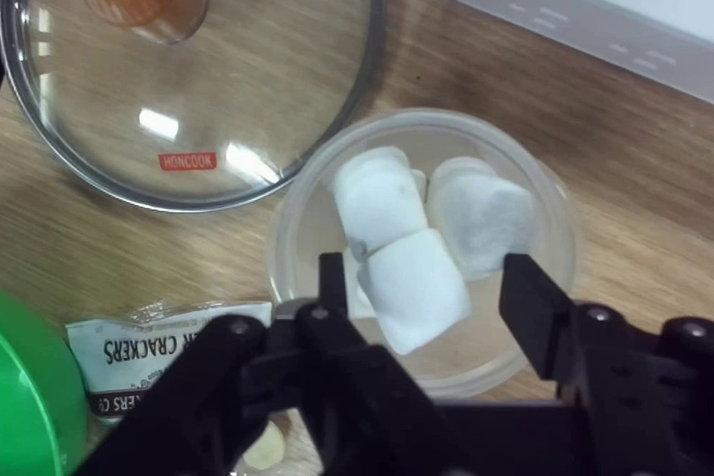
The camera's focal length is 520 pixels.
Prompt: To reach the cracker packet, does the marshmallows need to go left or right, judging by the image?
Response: Left.

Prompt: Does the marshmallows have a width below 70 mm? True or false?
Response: True.

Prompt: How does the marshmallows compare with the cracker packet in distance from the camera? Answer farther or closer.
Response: Closer.

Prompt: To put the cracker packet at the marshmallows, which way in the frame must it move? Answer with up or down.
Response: Up.

